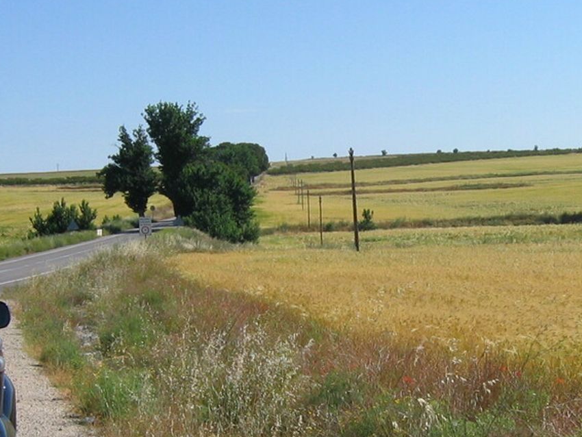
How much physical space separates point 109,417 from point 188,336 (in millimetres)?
4755

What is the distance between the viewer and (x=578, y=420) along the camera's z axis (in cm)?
760

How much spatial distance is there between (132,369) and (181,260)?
3198 cm

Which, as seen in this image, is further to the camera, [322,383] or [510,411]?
[322,383]

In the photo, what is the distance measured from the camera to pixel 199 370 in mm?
11069

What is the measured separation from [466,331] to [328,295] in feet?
28.2

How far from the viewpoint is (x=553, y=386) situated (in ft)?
30.9

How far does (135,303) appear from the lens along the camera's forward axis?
888 inches

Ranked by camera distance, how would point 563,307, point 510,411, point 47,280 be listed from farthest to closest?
point 47,280, point 563,307, point 510,411

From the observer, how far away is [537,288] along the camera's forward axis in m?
26.0

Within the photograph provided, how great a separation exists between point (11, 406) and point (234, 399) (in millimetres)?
4441

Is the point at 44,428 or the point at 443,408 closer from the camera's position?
the point at 443,408

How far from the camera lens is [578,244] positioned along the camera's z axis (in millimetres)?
57139

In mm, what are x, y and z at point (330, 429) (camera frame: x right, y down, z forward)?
(351, 1895, 9332)

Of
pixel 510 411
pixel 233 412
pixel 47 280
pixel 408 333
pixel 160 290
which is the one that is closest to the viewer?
pixel 510 411

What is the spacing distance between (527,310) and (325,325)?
186 inches

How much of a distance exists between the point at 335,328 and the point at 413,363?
16.6 feet

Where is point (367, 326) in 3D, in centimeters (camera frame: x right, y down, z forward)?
(121, 171, 1656)

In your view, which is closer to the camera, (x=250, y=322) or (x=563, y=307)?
(x=250, y=322)

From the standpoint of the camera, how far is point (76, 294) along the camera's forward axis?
29.1m

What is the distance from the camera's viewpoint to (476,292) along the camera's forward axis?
81.6 feet

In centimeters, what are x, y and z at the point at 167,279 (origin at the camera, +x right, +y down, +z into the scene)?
(-340, 172, 2938)

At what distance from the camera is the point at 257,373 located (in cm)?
1053
